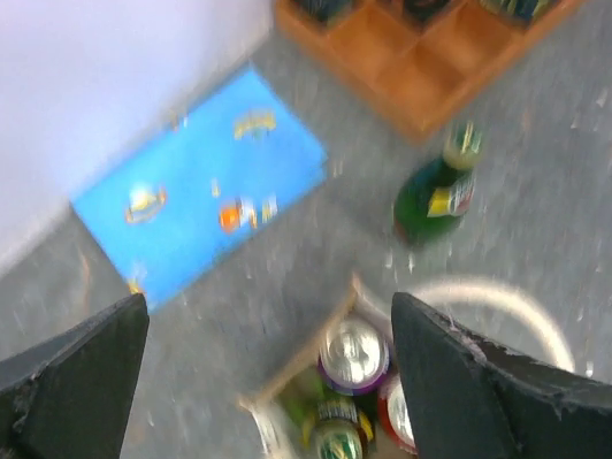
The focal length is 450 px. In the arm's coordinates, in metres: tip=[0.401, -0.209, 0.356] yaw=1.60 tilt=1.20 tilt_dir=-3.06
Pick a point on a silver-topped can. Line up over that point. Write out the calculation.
Silver-topped can: pixel (354, 351)
Going straight down, the gripper lands at: (303, 349)
Gap right in the image ≈ 0.041 m
Gap up in the image ≈ 0.000 m
Image right, in the arm's axes = (cos(yaw), sin(yaw)) = (cos(1.60), sin(1.60)) = (-0.029, 1.000)
Image up, in the arm's axes = (-sin(yaw), cos(yaw)) = (-1.000, -0.029)
Move = gap right × image right + gap up × image up = 0.041 × (-0.029, 1.000) + 0.000 × (-1.000, -0.029) = (-0.001, 0.041) m
New position = tip + move = (0.401, -0.209) + (-0.001, 0.041) = (0.400, -0.168) m
Length of the move = √((-0.001)² + 0.041²) = 0.041 m
Lined up already (within 0.02 m)? 0.041 ≥ 0.02, so no
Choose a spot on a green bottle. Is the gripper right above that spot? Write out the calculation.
Green bottle: pixel (431, 204)
Going straight down, the gripper lands at: (303, 349)
Gap right in the image ≈ 0.118 m
Gap up in the image ≈ 0.127 m
Image right, in the arm's axes = (cos(yaw), sin(yaw)) = (cos(1.60), sin(1.60)) = (-0.029, 1.000)
Image up, in the arm's axes = (-sin(yaw), cos(yaw)) = (-1.000, -0.029)
Move = gap right × image right + gap up × image up = 0.118 × (-0.029, 1.000) + 0.127 × (-1.000, -0.029) = (-0.130, 0.114) m
New position = tip + move = (0.401, -0.209) + (-0.130, 0.114) = (0.271, -0.095) m
Length of the move = √((-0.130)² + 0.114²) = 0.173 m
Lined up (within 0.02 m)? 0.173 ≥ 0.02, so no
